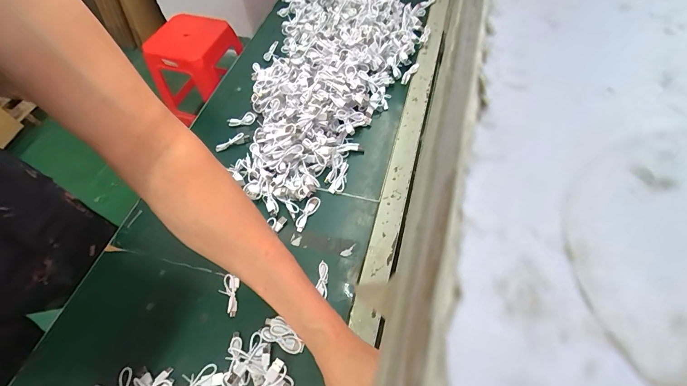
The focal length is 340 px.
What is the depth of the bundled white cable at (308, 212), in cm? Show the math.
Edge pixels: (317, 197), (297, 231)
Actual span ≈ 6.4 cm
Apparent span = √((317 − 297)² + (231 − 197)²) = 39 px
Depth = focal length × actual span / apparent span = 340 × 6.4 / 39 = 55.8 cm
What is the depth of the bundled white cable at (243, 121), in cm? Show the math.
Edge pixels: (229, 126), (256, 115)
Actual span ≈ 5.9 cm
Apparent span = √((256 − 229)² + (126 − 115)²) = 29 px
Depth = focal length × actual span / apparent span = 340 × 5.9 / 29 = 69.2 cm
